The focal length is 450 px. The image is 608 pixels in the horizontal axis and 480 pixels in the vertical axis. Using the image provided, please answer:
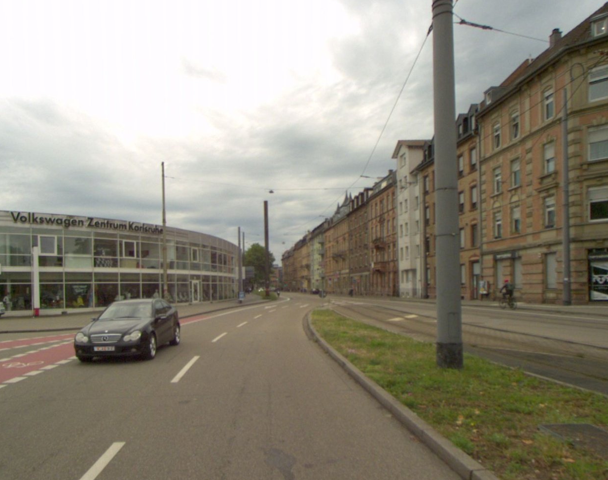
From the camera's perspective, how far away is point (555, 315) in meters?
24.6

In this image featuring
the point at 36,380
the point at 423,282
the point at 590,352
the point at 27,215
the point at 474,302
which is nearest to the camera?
the point at 36,380

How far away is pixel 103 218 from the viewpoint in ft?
109

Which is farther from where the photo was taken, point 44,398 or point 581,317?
point 581,317

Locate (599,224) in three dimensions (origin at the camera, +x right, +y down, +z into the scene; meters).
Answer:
(16.67, -0.68, 28.90)

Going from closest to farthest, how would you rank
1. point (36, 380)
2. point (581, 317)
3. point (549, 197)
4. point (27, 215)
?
point (36, 380)
point (581, 317)
point (27, 215)
point (549, 197)

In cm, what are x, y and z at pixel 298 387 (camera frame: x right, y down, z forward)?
(-15, 248, 737)

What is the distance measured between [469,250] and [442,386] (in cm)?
3695

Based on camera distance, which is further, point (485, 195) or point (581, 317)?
point (485, 195)

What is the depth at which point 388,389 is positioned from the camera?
6.55 m

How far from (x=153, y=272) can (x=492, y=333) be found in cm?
2887

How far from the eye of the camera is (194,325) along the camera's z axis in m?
21.7

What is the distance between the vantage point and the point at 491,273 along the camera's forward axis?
38528 mm

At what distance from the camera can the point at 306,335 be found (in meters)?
15.1

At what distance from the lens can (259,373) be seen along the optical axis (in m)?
8.56

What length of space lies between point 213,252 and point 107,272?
20.5 meters

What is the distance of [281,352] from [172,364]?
289 cm

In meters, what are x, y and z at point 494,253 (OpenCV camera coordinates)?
(14.62, 1.26, 38.22)

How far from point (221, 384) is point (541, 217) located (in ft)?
100

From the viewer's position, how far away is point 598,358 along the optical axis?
34.2 ft

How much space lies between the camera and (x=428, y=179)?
51.9 metres

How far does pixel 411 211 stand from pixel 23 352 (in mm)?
47206

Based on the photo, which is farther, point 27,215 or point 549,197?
point 549,197
